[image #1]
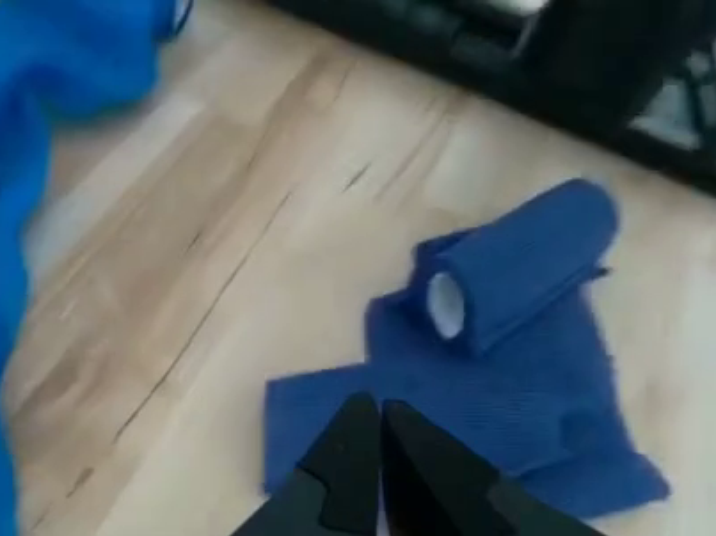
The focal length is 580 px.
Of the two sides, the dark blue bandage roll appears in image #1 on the right.
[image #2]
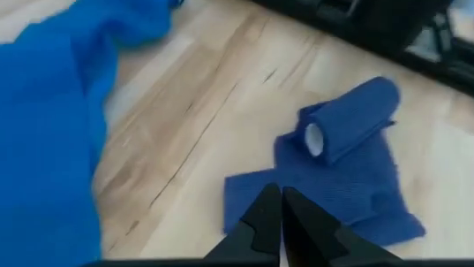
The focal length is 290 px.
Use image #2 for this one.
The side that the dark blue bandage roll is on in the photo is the right.
